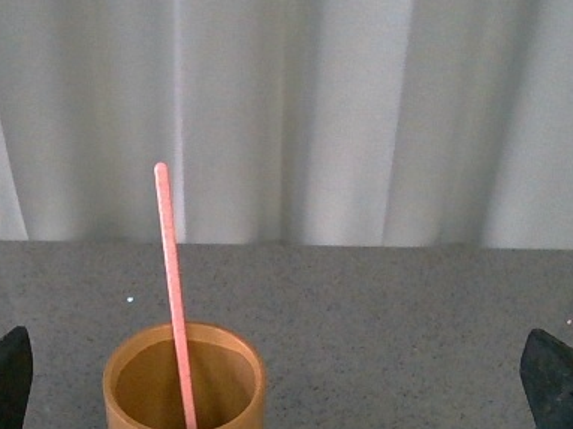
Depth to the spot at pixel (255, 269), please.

24.3 inches

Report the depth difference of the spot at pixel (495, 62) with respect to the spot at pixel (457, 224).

-3.8 inches

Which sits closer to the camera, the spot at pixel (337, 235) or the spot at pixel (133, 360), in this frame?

the spot at pixel (133, 360)

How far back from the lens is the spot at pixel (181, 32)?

20.4 inches

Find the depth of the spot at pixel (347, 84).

22.5 inches

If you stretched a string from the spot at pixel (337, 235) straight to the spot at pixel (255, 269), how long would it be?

4.2 inches

